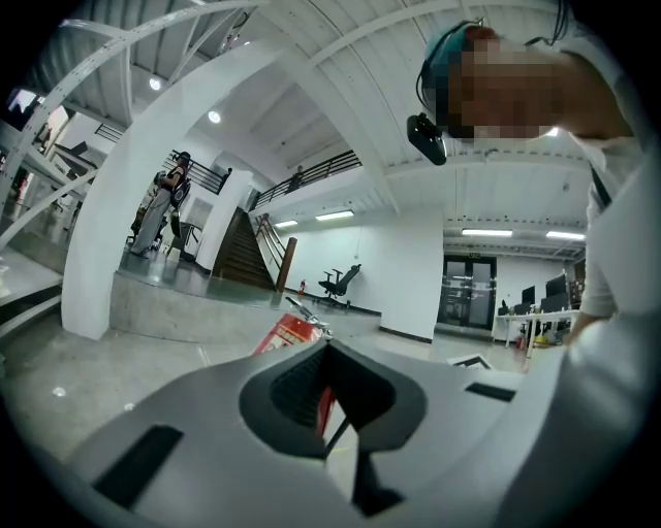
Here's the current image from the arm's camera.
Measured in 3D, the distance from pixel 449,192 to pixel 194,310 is 3.97 m.
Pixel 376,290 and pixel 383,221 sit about 1.68 m from each other.
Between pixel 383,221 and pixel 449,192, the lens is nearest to pixel 449,192.
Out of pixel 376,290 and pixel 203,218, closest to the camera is pixel 376,290.
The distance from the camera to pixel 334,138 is 4.86 m.
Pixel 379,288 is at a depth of 3.20 m.
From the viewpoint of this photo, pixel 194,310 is 0.72 m away.
